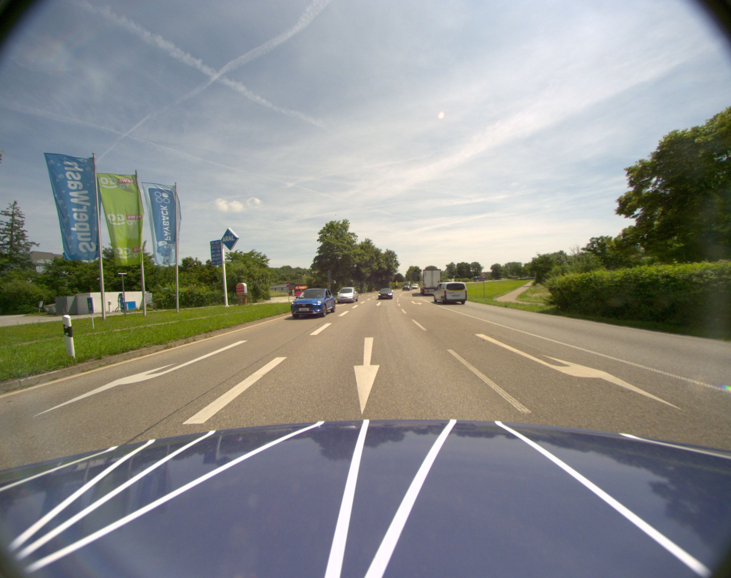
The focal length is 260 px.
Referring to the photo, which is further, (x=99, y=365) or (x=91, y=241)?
(x=91, y=241)

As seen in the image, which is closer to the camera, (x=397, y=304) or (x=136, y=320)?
(x=136, y=320)

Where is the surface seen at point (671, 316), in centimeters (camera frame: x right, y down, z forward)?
(980, 80, 825)

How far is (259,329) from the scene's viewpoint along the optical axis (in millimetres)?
11735

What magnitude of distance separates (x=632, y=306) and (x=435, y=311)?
29.0 feet

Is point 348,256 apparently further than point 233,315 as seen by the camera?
Yes

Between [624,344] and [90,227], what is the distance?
2485cm

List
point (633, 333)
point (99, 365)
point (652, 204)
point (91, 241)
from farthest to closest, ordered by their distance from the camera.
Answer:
1. point (91, 241)
2. point (652, 204)
3. point (633, 333)
4. point (99, 365)

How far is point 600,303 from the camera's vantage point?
37.3ft

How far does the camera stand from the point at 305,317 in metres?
16.1

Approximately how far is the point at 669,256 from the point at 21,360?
25.8 m

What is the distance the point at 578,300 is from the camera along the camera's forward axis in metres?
12.1

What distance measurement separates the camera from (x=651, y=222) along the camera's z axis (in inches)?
554

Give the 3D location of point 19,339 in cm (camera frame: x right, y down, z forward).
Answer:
(-1471, 199, 1087)

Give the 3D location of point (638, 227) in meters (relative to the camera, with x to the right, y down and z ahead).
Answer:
(14.99, -3.54, 14.19)

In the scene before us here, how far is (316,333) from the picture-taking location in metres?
9.97

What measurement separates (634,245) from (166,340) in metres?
23.3

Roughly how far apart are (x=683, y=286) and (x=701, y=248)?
26.3 feet

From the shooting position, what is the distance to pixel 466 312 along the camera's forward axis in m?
15.4

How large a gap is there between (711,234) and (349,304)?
2293cm

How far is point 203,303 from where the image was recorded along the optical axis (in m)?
30.6

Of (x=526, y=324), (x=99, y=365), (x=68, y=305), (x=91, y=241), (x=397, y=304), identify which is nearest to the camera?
(x=99, y=365)

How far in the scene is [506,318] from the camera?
12.2 m
